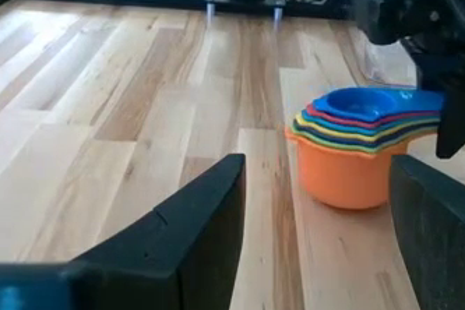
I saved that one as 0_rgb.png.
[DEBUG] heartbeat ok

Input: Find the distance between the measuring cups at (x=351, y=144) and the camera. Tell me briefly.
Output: Estimated at 30.5 centimetres.
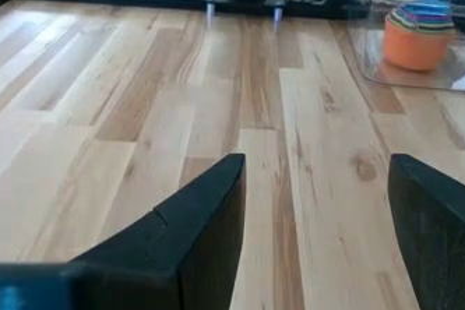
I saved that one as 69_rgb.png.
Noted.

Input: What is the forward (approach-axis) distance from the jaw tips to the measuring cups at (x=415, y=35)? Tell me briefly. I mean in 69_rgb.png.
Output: Roughly 40.3 centimetres.
